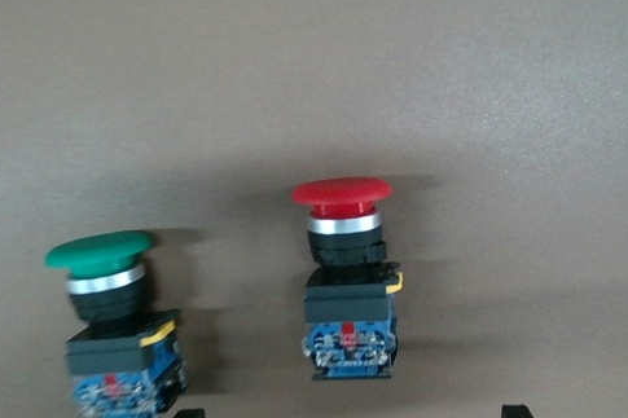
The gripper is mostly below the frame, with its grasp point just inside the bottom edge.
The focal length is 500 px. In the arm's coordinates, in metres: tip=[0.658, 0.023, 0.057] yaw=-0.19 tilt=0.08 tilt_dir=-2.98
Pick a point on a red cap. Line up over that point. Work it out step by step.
Red cap: pixel (337, 198)
Going straight down, the gripper lands at: (366, 368)
Error right in the image ≈ -0.010 m
Error up in the image ≈ 0.069 m
Image right, in the arm's axes = (cos(yaw), sin(yaw)) = (cos(-0.19), sin(-0.19)) = (0.982, -0.189)
Image up, in the arm's axes = (-sin(yaw), cos(yaw)) = (0.189, 0.982)
Move = error right * image right + error up * image up = -0.010 * (0.982, -0.189) + 0.069 * (0.189, 0.982) = (0.003, 0.070) m
New position = tip + move = (0.658, 0.023) + (0.003, 0.070) = (0.661, 0.093) m
Distance to move = sqrt(0.003^2 + 0.070^2) = 0.070 m
Lined up to begin with (within 0.02 m)? 0.070 >= 0.02, so no
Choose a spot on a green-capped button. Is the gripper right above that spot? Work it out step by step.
Green-capped button: pixel (106, 254)
Going straight down, the gripper lands at: (366, 368)
Error right in the image ≈ -0.105 m
Error up in the image ≈ 0.047 m
Image right, in the arm's axes = (cos(yaw), sin(yaw)) = (cos(-0.19), sin(-0.19)) = (0.982, -0.189)
Image up, in the arm's axes = (-sin(yaw), cos(yaw)) = (0.189, 0.982)
Move = error right * image right + error up * image up = -0.105 * (0.982, -0.189) + 0.047 * (0.189, 0.982) = (-0.094, 0.066) m
New position = tip + move = (0.658, 0.023) + (-0.094, 0.066) = (0.564, 0.089) m
Distance to move = sqrt((-0.094)^2 + 0.066^2) = 0.115 m
Lined up (within 0.02 m)? 0.115 >= 0.02, so no
